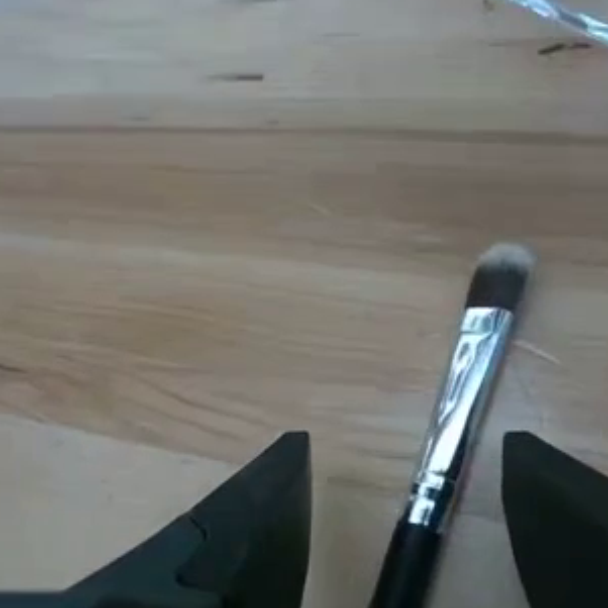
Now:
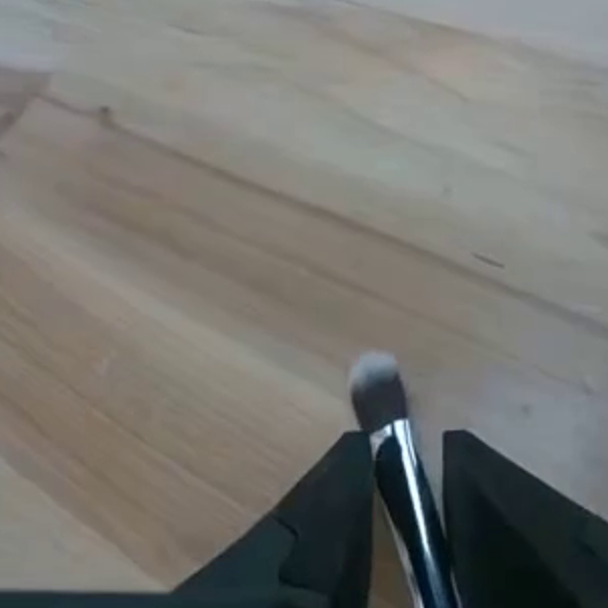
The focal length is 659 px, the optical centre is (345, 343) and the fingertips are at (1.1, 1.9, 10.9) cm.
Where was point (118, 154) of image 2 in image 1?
out of view
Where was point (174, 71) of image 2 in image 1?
out of view
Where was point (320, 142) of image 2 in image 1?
[9, 82]
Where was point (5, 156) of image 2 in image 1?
out of view
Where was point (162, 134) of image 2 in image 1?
out of view
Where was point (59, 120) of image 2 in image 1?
out of view
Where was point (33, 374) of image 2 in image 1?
out of view
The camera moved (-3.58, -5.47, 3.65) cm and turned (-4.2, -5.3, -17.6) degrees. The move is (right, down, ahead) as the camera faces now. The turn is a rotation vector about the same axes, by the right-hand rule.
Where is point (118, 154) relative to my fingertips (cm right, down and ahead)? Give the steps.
Same point in image 1: out of view, so can't triangulate
Depth ≈ 12.3 cm
Right of the camera = (x − centre x) × depth / focal length = (118 − 345) × 12.3 / 659 = -4.2 cm
Down from the camera = (y − centre y) × depth / focal length = (154 − 343) × 12.3 / 659 = -3.5 cm
From the fingertips = (right, down, depth) − fingertips = (-4.2, -3.5, 12.3) − (1.1, 1.9, 10.9) = (-5.3, -5.4, 1.4) cm
Between the fingers? no
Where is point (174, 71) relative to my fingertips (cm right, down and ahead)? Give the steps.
Same point in image 1: out of view, so can't triangulate
Depth ≈ 12.7 cm
Right of the camera = (x − centre x) × depth / focal length = (174 − 345) × 12.7 / 659 = -3.3 cm
Down from the camera = (y − centre y) × depth / focal length = (71 − 343) × 12.7 / 659 = -5.2 cm
From the fingertips = (right, down, depth) − fingertips = (-3.3, -5.2, 12.7) − (1.1, 1.9, 10.9) = (-4.4, -7.1, 1.8) cm
Between the fingers? no
